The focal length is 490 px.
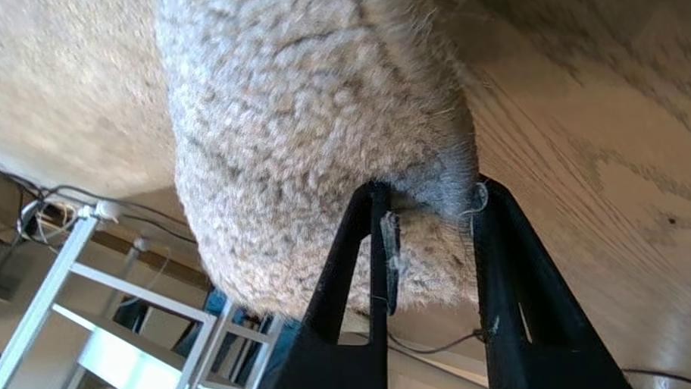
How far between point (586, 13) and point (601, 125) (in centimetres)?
7.0

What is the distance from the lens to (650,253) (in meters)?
0.323

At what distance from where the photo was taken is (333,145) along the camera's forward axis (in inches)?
5.63

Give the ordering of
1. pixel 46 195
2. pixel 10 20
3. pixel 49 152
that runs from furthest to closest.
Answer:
pixel 46 195 > pixel 49 152 > pixel 10 20

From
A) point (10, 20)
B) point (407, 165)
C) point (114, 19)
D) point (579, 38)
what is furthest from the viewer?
point (10, 20)

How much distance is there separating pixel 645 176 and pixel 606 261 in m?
0.146

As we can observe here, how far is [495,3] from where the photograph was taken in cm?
17.9

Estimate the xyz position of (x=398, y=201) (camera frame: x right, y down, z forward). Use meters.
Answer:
(0.016, 0.002, 0.149)

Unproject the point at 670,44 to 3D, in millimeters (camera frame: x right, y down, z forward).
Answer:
(113, -52, 164)

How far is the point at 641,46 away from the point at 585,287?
0.330m

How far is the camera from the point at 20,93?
551 millimetres

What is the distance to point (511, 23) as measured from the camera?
7.29 inches

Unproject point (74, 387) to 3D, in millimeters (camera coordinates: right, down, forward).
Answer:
(-1124, 804, 2091)

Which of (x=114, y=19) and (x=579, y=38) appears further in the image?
(x=114, y=19)

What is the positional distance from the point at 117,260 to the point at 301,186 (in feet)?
8.667

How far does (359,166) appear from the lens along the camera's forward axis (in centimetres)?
14.8

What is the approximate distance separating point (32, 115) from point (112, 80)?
0.306m

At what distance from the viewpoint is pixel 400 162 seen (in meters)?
0.143

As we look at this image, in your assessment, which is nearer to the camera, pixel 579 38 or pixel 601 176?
pixel 579 38

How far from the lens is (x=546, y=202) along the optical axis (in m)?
0.311

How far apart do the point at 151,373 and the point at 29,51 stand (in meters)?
1.337

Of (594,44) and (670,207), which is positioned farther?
(670,207)

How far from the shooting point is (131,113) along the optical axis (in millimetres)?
461
